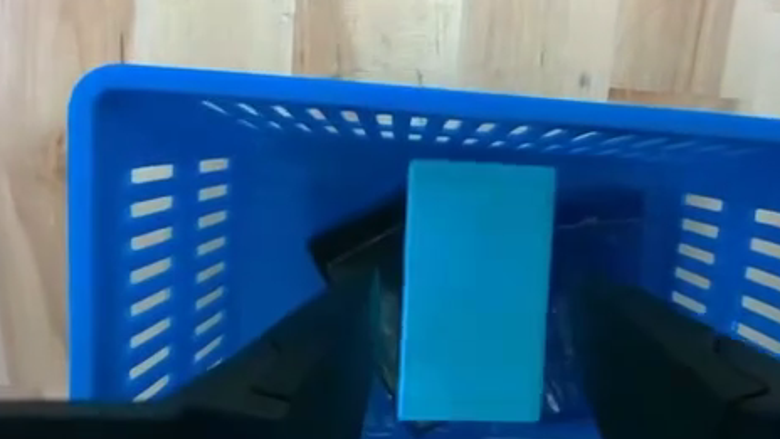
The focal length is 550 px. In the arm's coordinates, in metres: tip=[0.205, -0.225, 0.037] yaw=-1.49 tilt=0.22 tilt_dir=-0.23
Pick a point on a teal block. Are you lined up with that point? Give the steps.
Teal block: at (479, 204)
Going straight down, the gripper lands at: (466, 264)
Offset right in the image ≈ 0.003 m
Offset up in the image ≈ 0.014 m
Image right, in the arm's axes = (cos(yaw), sin(yaw)) = (cos(-1.49), sin(-1.49)) = (0.081, -0.997)
Image up, in the arm's axes = (-sin(yaw), cos(yaw)) = (0.997, 0.081)
Move = offset right × image right + offset up × image up = 0.003 × (0.081, -0.997) + 0.014 × (0.997, 0.081) = (0.014, -0.002) m
New position = tip + move = (0.205, -0.225) + (0.014, -0.002) = (0.219, -0.227) m
Distance to move = √(0.014² + (-0.002)²) = 0.014 m
Lined up (within 0.02 m)? 0.014 < 0.02, so yes
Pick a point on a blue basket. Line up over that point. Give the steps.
Blue basket: at (718, 204)
Going straight down, the gripper lands at: (466, 264)
Offset right in the image ≈ 0.068 m
Offset up in the image ≈ 0.011 m
Image right, in the arm's axes = (cos(yaw), sin(yaw)) = (cos(-1.49), sin(-1.49)) = (0.081, -0.997)
Image up, in the arm's axes = (-sin(yaw), cos(yaw)) = (0.997, 0.081)
Move = offset right × image right + offset up × image up = 0.068 × (0.081, -0.997) + 0.011 × (0.997, 0.081) = (0.016, -0.067) m
New position = tip + move = (0.205, -0.225) + (0.016, -0.067) = (0.221, -0.292) m
Distance to move = √(0.016² + (-0.067)²) = 0.069 m
Lined up already (within 0.02 m)? 0.069 ≥ 0.02, so no
